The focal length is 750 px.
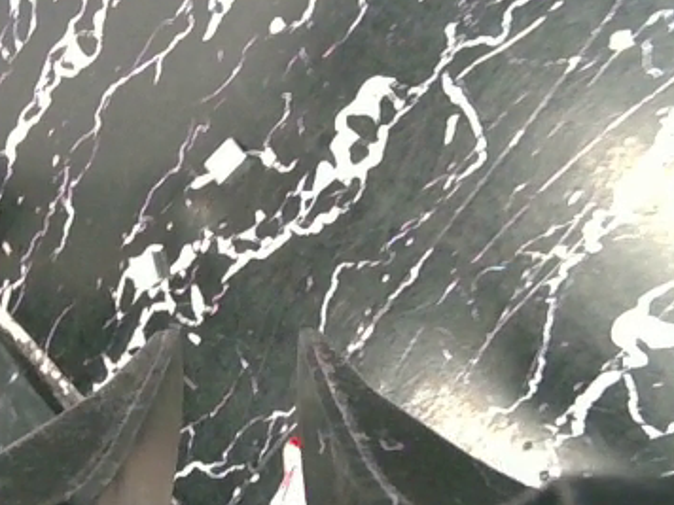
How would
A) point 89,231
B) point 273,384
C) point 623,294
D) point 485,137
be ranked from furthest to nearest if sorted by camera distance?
point 89,231, point 273,384, point 485,137, point 623,294

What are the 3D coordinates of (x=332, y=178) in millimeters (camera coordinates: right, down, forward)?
(-2, -30, 309)

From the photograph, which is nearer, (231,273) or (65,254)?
(231,273)

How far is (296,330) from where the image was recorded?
310mm

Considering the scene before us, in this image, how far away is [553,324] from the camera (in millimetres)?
275

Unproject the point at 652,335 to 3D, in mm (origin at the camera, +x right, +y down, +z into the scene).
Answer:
(105, 28, 264)

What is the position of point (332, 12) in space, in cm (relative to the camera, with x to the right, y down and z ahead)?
(-0.2, -10.1, 31.3)

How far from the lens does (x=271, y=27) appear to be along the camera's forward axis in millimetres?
323

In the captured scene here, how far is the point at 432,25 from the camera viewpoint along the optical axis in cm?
29.7

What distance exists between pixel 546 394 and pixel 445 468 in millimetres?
203

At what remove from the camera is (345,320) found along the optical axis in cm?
30.3

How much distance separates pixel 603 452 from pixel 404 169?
0.12 m

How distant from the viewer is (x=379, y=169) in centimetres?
30.1

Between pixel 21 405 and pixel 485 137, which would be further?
pixel 21 405

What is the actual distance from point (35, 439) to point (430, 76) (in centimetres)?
24.0

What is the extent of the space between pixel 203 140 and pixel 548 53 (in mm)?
147

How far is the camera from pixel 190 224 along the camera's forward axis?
0.33 m

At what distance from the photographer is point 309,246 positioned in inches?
12.21

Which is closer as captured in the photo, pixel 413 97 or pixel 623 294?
pixel 623 294

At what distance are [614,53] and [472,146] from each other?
5.7 centimetres

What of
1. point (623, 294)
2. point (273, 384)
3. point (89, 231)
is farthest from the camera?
point (89, 231)

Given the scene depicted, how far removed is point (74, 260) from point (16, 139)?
3.04 inches

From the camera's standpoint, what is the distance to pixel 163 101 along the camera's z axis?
341mm
